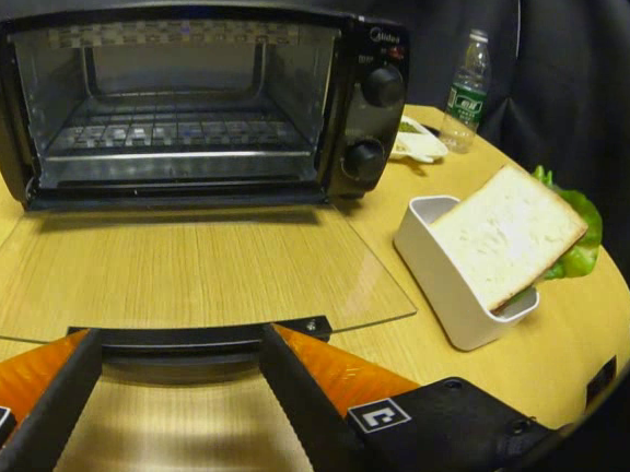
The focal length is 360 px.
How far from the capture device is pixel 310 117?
11.27 inches

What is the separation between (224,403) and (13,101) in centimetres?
26.3

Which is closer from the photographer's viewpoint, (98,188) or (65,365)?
(65,365)

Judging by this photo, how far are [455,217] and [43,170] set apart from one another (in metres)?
0.352

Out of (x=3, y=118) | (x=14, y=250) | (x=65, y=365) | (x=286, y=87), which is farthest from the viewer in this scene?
(x=286, y=87)

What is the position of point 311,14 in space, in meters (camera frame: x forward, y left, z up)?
(0.190, -0.011, 0.161)

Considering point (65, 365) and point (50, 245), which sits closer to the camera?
point (65, 365)

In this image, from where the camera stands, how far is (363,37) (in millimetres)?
210

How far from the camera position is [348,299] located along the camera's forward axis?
24.6 centimetres

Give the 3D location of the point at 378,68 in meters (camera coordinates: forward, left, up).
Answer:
(0.229, -0.057, 0.133)

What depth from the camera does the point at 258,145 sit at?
11.31 inches

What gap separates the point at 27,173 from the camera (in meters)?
0.196

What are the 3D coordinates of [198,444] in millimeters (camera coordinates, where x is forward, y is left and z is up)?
(146, 46, -126)

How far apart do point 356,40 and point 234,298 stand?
0.218 meters

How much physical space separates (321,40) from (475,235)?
212 millimetres

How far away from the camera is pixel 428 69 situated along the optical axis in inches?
27.58

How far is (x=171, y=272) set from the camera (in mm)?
227

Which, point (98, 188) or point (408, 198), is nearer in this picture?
point (98, 188)

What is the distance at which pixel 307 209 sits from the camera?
1.040 ft

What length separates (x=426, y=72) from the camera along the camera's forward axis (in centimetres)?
70.4

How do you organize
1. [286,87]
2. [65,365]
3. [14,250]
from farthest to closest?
[286,87], [14,250], [65,365]

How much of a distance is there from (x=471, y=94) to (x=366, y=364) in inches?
17.92

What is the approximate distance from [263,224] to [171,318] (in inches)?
4.77
